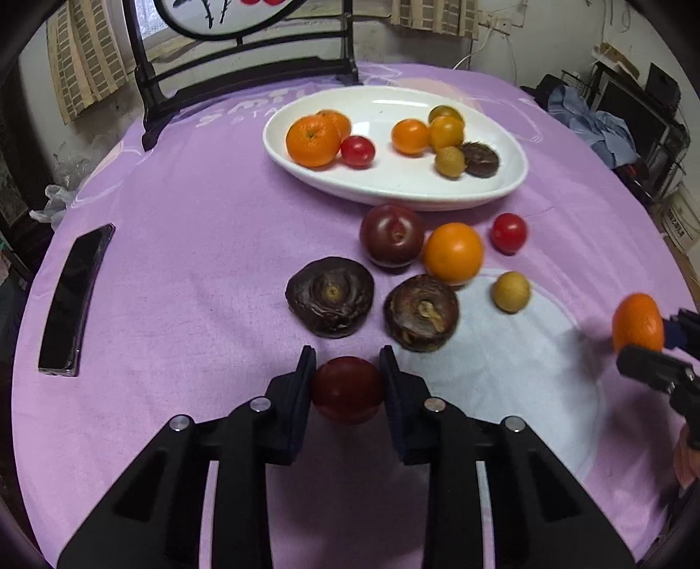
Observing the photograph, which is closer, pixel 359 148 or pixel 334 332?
pixel 334 332

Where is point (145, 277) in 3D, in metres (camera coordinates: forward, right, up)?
(0.166, -0.156, 0.008)

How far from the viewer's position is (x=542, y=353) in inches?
5.31

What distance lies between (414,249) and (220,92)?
431mm

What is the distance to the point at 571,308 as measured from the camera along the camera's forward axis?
150 millimetres

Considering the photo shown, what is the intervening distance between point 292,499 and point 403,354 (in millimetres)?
97

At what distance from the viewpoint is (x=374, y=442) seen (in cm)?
11.6

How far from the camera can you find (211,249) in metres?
0.178

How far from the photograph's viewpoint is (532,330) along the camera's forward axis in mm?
144

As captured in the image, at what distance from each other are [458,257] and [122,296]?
0.787ft

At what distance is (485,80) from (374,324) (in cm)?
63.0

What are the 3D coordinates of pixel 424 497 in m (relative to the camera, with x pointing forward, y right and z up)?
(0.098, 0.039, -0.103)

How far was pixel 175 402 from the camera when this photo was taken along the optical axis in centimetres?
12.2

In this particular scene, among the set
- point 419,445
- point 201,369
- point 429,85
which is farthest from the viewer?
point 429,85

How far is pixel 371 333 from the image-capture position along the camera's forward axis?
147 mm

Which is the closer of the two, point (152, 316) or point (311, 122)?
point (152, 316)

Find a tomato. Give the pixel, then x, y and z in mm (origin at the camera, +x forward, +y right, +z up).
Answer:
(348,390), at (100, 1, -40)

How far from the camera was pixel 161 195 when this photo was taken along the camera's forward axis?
21.5 centimetres
